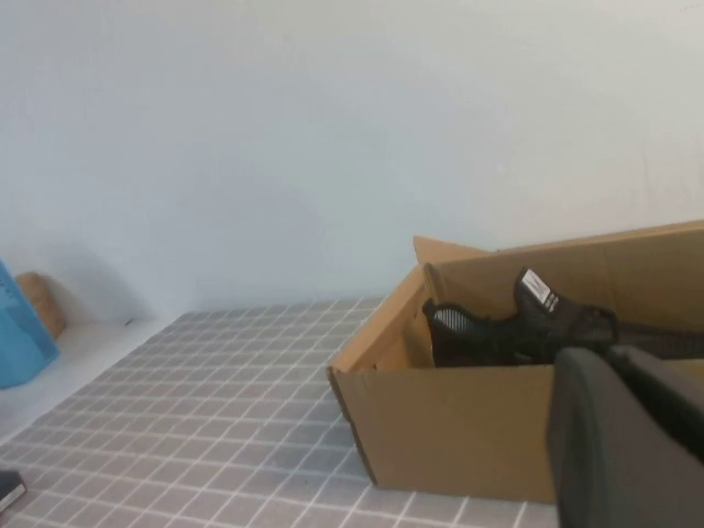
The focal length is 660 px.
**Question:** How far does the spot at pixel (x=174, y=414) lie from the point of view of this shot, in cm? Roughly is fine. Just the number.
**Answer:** 84

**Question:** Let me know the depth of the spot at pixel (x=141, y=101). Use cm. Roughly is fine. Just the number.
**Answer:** 100

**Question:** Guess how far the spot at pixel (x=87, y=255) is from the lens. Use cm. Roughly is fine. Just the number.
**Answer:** 123

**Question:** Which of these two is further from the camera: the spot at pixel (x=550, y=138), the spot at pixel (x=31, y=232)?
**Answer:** spot at pixel (x=31, y=232)

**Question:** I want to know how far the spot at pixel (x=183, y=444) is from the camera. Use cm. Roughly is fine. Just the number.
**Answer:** 76

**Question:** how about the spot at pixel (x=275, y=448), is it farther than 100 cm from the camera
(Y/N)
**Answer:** N

